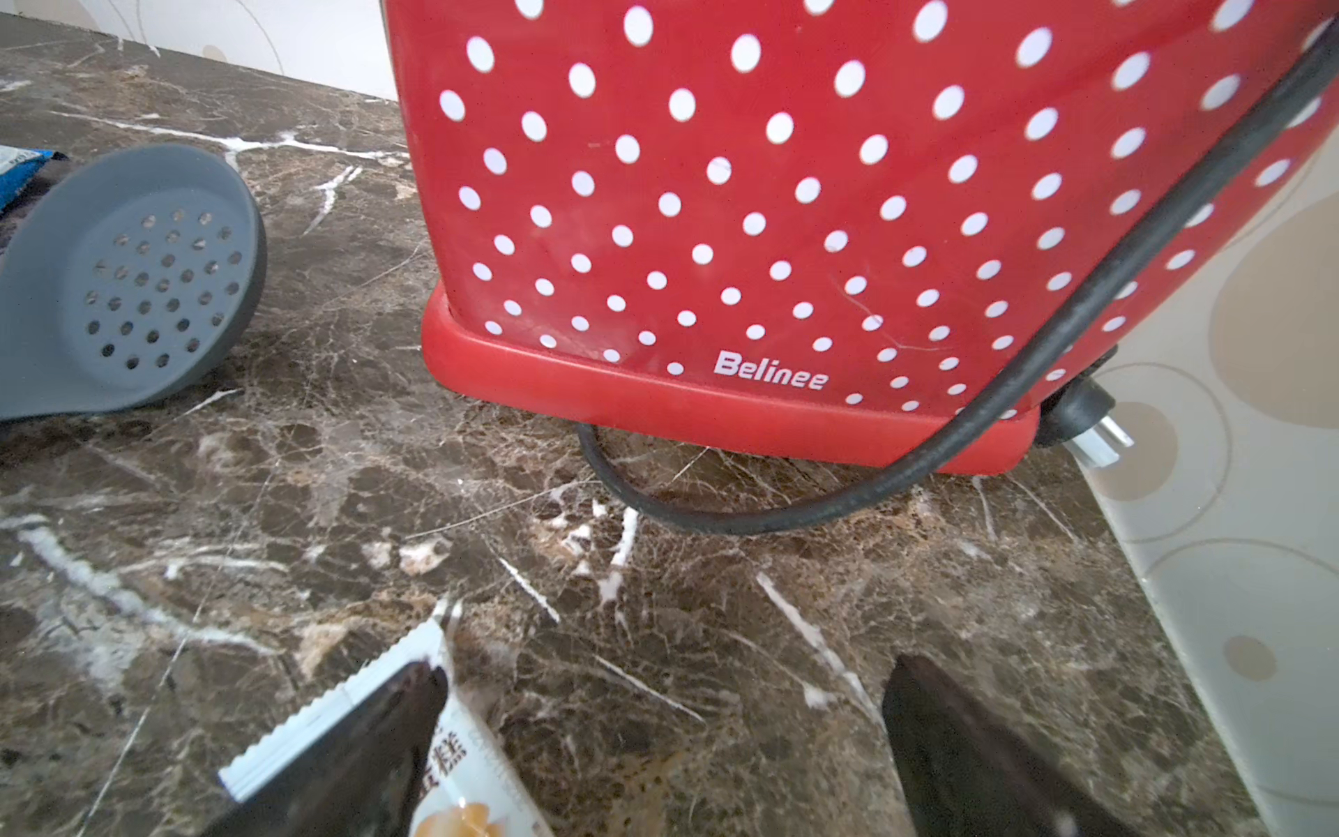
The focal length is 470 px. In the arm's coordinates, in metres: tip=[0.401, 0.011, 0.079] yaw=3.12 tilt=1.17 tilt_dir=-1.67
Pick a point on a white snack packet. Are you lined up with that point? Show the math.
White snack packet: pixel (450, 753)
Going straight down, the gripper lands at: (632, 735)
Gap right in the picture ≈ -0.049 m
Gap up in the picture ≈ -0.007 m
Picture right, in the arm's axes = (cos(yaw), sin(yaw)) = (cos(3.12), sin(3.12)) = (-1.000, 0.022)
Picture up, in the arm's axes = (-sin(yaw), cos(yaw)) = (-0.022, -1.000)
Move = gap right × picture right + gap up × picture up = -0.049 × (-1.000, 0.022) + (-0.007) × (-0.022, -1.000) = (0.049, 0.006) m
Target = tip + move = (0.401, 0.011) + (0.049, 0.006) = (0.450, 0.017) m
Length of the move = √(0.049² + 0.006²) = 0.049 m
Lined up (within 0.02 m)? 0.049 ≥ 0.02, so no
